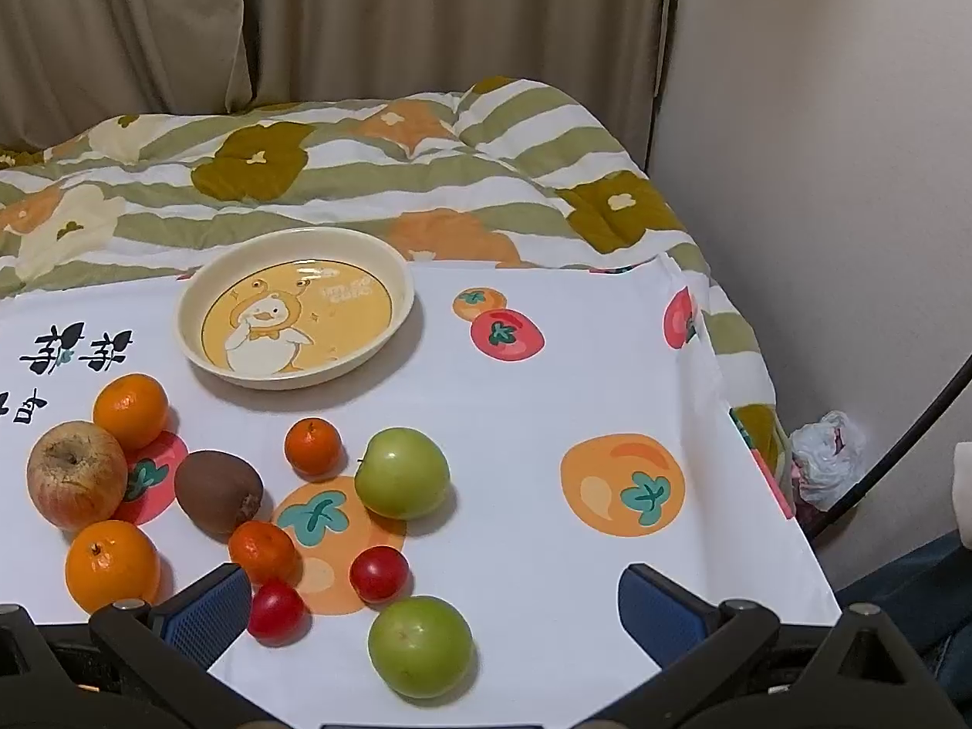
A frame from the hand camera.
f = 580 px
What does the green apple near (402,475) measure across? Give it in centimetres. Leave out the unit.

5

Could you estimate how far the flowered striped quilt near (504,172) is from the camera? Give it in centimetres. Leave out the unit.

91

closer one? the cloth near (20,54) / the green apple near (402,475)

green apple

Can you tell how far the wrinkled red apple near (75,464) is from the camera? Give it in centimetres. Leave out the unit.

31

